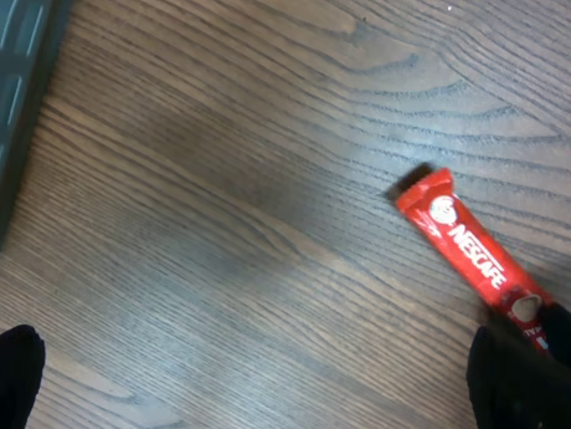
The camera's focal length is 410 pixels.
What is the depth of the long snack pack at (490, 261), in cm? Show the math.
Physical size ≈ 10.7 cm
Endpoints: (415, 181), (537, 311)
Size in the image = √((537 − 415)² + (311 − 181)²) = 178 px
Distance = focal length × physical size / size in the image = 410 × 10.7 / 178 = 24.6 cm
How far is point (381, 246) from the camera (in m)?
0.25
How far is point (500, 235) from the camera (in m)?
0.24
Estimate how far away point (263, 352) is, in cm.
27.1
